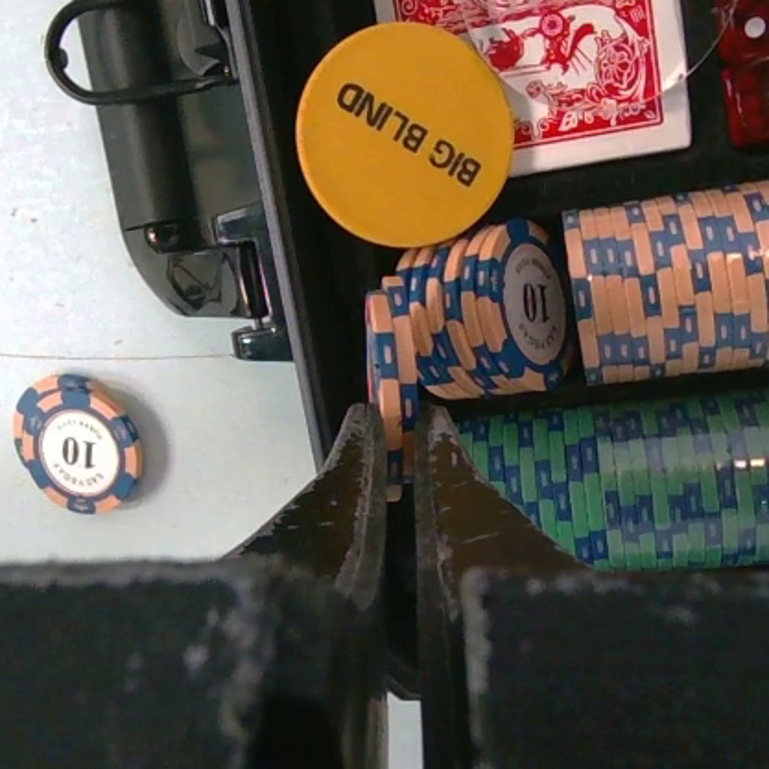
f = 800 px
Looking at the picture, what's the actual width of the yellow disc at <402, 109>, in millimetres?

47 mm.

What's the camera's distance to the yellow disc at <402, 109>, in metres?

0.170 m.

